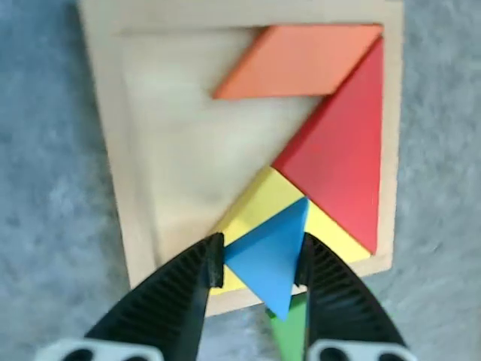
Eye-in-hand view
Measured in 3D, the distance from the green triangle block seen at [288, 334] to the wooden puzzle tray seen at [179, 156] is 3.8 in.
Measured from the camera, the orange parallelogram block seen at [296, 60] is 5.0 in away.
